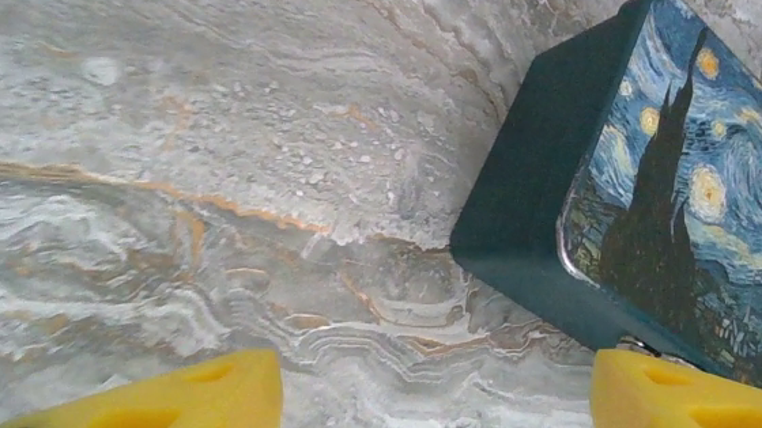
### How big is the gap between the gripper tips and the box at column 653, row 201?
About 13.2cm.

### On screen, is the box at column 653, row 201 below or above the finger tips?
Above.

